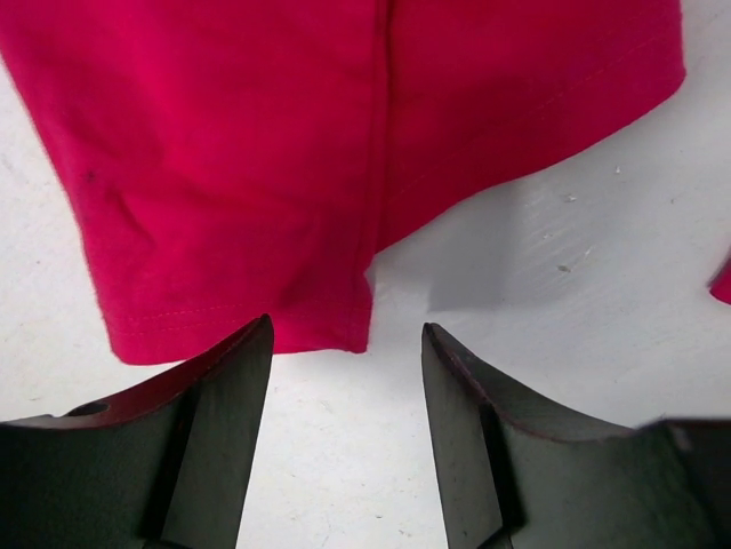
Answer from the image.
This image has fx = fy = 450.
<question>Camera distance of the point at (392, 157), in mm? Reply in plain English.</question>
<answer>The point at (392, 157) lies at roughly 127 mm from the camera.</answer>
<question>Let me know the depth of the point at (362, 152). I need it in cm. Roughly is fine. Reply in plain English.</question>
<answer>The distance from the camera to the point at (362, 152) is 12 cm.</answer>
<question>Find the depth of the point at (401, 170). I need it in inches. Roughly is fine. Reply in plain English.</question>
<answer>The point at (401, 170) sits 5 in from the camera.</answer>
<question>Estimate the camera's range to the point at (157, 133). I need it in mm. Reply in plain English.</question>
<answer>In camera coordinates, the point at (157, 133) has a depth of 127 mm.</answer>
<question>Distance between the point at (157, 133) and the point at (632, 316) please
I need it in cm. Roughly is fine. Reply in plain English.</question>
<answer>Measured in 3D, the distance from the point at (157, 133) to the point at (632, 316) is 16 cm.</answer>
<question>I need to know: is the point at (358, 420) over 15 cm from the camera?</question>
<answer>Yes.</answer>
